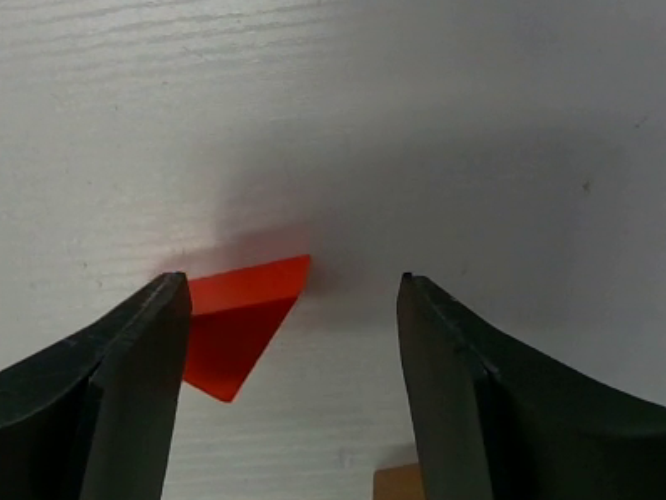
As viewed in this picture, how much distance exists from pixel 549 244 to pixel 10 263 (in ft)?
0.46

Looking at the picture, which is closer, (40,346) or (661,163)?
(661,163)

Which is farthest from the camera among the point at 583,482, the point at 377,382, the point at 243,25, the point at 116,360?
the point at 377,382

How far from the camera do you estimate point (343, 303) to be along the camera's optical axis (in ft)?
0.57

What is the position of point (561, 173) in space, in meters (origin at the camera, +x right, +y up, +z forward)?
(0.054, 0.018, 0.159)

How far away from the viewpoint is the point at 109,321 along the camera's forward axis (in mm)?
109

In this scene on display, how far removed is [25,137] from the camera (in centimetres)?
16.3

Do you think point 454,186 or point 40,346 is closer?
point 454,186

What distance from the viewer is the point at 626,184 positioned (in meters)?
0.16

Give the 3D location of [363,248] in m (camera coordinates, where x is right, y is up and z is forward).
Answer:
(0.008, 0.001, 0.168)

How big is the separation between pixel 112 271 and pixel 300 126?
0.06m

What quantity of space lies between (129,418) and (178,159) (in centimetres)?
8.0

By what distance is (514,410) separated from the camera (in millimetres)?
75

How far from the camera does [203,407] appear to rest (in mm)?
187

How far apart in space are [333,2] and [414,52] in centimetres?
2.2

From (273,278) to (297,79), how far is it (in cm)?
4.8

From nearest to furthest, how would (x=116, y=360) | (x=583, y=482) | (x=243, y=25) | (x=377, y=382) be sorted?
(x=583, y=482)
(x=116, y=360)
(x=243, y=25)
(x=377, y=382)

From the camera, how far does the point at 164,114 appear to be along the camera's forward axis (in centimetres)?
15.9

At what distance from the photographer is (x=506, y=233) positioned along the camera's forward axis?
165 mm

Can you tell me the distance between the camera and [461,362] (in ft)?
0.31

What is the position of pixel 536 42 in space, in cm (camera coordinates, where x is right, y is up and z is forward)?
(4.6, 4.7, 14.9)

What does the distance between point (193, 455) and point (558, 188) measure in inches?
4.90

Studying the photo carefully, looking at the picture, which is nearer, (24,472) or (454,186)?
(24,472)
